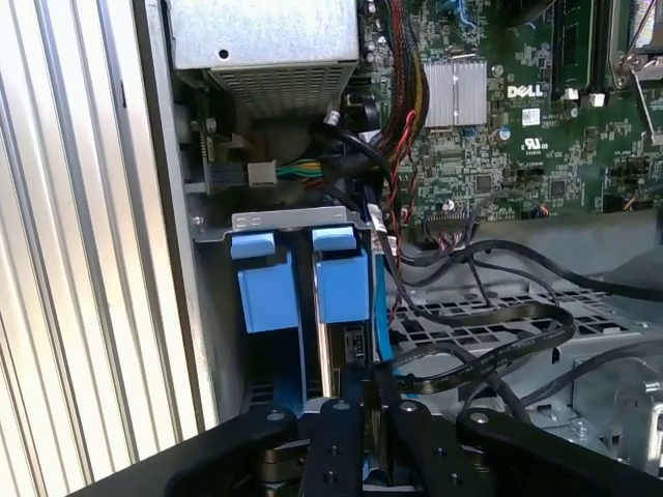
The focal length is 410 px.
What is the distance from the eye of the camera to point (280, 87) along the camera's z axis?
0.173 m

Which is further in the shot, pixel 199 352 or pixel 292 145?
pixel 292 145

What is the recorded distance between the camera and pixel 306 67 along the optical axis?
145 mm

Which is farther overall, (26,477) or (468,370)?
(26,477)

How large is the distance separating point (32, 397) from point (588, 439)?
1.239ft

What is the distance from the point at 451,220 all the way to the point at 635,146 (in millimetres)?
154

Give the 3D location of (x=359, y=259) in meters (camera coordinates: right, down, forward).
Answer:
(0.012, 0.002, 0.163)

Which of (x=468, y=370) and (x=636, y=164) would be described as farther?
(x=636, y=164)

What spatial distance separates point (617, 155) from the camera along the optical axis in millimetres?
309

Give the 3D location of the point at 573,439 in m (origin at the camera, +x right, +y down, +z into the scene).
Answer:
(0.134, 0.103, 0.225)

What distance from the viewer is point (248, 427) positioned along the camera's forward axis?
0.315 feet

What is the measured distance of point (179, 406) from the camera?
0.323m

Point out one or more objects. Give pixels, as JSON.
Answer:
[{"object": "flat black disk wire", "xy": [514, 353]}]

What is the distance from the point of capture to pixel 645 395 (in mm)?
192

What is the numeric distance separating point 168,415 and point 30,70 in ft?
0.870

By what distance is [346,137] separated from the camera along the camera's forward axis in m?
0.218

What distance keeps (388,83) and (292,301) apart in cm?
18.4

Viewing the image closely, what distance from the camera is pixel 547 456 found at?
0.268ft
